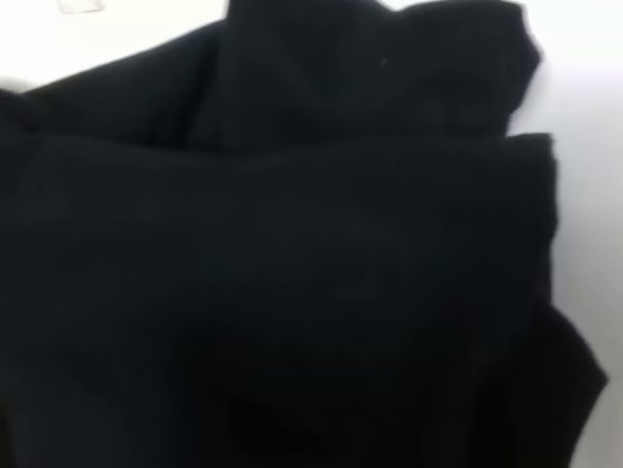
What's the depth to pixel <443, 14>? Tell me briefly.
The depth is 292 millimetres.

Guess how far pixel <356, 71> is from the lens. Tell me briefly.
About 289 millimetres.

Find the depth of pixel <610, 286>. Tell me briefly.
323 millimetres, roughly.

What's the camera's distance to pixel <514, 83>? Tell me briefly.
302 millimetres.

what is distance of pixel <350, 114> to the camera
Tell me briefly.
Approximately 288 millimetres.

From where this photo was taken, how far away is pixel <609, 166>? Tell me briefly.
Close to 318 millimetres.

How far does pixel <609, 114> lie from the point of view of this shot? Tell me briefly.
Approximately 317 millimetres.

